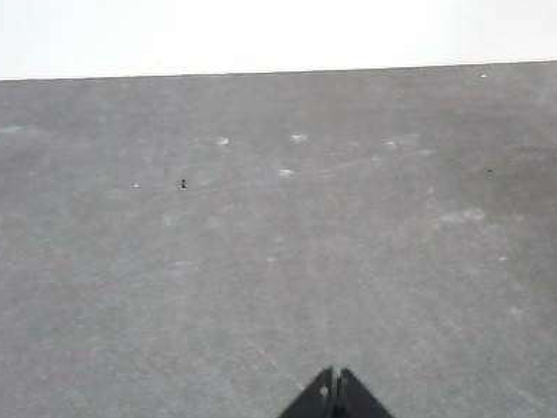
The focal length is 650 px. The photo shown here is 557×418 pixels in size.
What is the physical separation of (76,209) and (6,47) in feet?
1.056

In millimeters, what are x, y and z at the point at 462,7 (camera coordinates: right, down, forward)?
(200, -219, 713)

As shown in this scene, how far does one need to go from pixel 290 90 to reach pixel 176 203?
0.837 ft

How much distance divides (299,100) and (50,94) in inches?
9.52

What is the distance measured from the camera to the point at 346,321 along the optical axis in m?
0.332

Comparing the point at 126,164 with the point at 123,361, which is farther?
the point at 126,164

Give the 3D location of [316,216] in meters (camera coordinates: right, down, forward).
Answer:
(0.025, 0.005, 0.432)

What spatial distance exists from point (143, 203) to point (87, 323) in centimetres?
13.2

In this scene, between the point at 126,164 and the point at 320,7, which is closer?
the point at 126,164

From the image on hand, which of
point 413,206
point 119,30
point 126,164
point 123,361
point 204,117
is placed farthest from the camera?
point 119,30

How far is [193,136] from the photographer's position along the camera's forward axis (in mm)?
561

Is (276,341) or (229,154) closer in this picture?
(276,341)

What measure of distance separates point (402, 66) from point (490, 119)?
17.4 cm

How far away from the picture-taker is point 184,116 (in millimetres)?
605

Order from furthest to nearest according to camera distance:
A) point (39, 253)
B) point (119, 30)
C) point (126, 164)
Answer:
point (119, 30) > point (126, 164) > point (39, 253)

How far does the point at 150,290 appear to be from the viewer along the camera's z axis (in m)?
0.363

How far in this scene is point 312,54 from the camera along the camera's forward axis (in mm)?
723

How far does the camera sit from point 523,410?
272mm

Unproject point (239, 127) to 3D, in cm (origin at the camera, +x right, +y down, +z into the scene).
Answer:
(-3.4, -7.1, 58.0)

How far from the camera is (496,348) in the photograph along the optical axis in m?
0.307

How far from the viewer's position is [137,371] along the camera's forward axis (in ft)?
0.999

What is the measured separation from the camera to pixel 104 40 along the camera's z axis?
27.54 inches

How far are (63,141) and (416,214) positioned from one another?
0.303 m
